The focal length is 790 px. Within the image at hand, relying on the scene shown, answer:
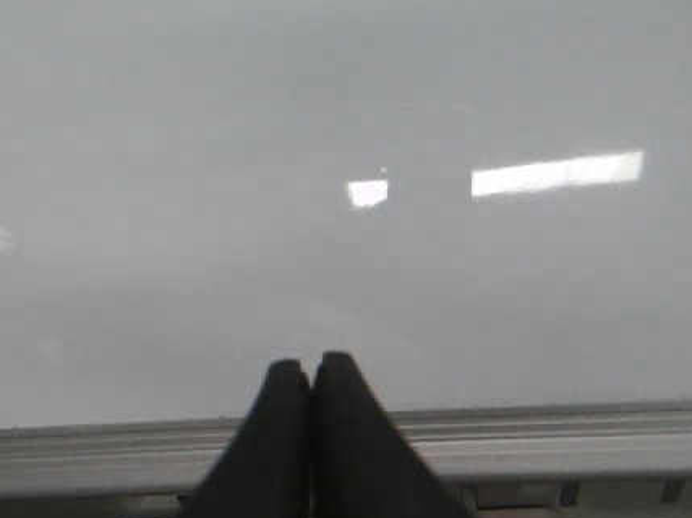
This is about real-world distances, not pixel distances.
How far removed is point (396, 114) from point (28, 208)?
11.1 centimetres

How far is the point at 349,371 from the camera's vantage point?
0.109 m

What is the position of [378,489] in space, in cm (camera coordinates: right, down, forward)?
(0.3, 2.3, 8.0)

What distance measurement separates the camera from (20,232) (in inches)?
9.11

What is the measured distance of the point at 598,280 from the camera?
0.708 ft

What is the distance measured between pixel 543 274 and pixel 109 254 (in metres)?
0.123

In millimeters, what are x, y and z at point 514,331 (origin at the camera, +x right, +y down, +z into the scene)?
(46, 19, 221)

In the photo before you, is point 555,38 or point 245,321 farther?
point 245,321

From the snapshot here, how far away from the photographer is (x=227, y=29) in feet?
0.709

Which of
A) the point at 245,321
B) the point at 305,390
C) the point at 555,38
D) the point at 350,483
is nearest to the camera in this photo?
the point at 350,483

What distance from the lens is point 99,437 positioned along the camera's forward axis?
0.788ft

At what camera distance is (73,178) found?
0.227 m

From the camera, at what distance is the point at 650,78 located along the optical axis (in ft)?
0.675

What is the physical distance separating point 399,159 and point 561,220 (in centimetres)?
4.6

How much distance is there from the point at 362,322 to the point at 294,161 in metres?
0.050

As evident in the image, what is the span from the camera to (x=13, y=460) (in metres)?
0.243

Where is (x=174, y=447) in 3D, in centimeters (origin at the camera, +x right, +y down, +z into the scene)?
(-5.0, 5.5, 23.6)

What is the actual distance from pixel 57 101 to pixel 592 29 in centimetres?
14.9

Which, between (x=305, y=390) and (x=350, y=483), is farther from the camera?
(x=305, y=390)

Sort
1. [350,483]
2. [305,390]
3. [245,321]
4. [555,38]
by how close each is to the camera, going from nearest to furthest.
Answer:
[350,483] < [305,390] < [555,38] < [245,321]

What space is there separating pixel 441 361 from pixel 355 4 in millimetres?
102

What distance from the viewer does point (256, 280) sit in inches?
8.95

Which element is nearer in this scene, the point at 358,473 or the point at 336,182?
the point at 358,473
